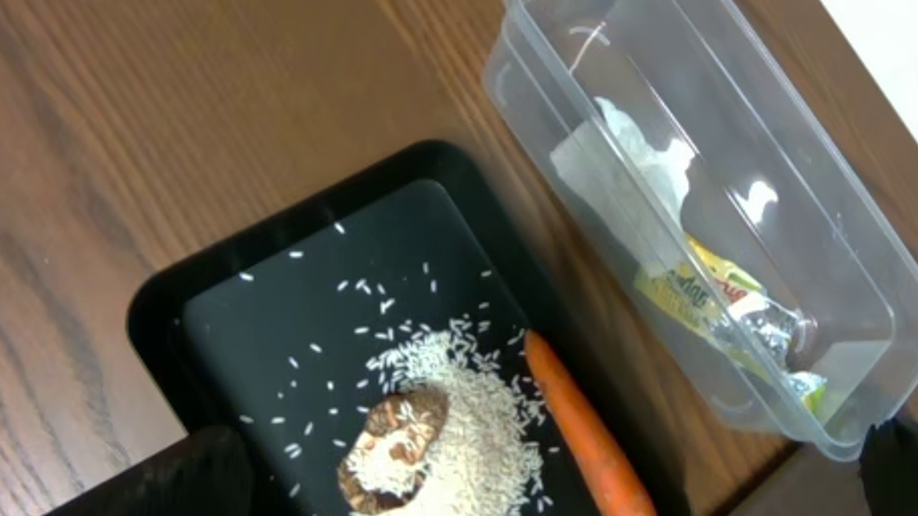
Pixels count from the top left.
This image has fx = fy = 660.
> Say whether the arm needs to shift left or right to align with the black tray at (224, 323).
Left.
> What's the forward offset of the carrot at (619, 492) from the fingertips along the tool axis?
0.193 m.
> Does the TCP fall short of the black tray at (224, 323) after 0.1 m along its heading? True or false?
True.
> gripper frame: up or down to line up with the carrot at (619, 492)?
Down.
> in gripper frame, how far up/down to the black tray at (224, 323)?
0.124 m down.
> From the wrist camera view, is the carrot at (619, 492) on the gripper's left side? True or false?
False.
